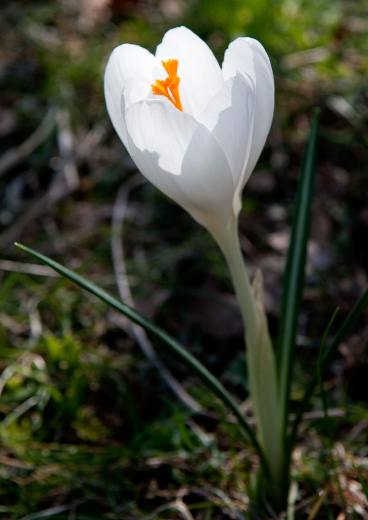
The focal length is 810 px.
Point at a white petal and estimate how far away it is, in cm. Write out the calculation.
Position in the image: (263, 85)
Edges: (245, 183), (247, 38)
Span in the image = √((247 − 245)² + (183 − 38)²) = 145 px
Physical span ≈ 3.2 cm
Distance = focal length × physical span ÷ span in the image = 810 × 3.2 ÷ 145 = 17.9 cm
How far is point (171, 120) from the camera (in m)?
0.170
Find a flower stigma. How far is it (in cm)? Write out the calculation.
Position in the image: (169, 84)
Edges: (168, 59), (178, 109)
Span in the image = √((178 − 168)² + (109 − 59)²) = 51 px
Physical span ≈ 1.2 cm
Distance = focal length × physical span ÷ span in the image = 810 × 1.2 ÷ 51 = 19.1 cm
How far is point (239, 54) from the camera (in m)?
0.181
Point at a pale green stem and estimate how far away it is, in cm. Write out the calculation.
Position in the image: (257, 354)
Edges: (231, 222), (278, 482)
Span in the image = √((278 − 231)² + (482 − 222)²) = 264 px
Physical span ≈ 6.6 cm
Distance = focal length × physical span ÷ span in the image = 810 × 6.6 ÷ 264 = 20.2 cm
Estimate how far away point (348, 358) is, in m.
0.265
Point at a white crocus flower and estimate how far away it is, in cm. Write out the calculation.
Position in the image: (205, 163)
Edges: (169, 30), (277, 479)
Span in the image = √((277 − 169)² + (479 − 30)²) = 462 px
Physical span ≈ 10.3 cm
Distance = focal length × physical span ÷ span in the image = 810 × 10.3 ÷ 462 = 18.1 cm
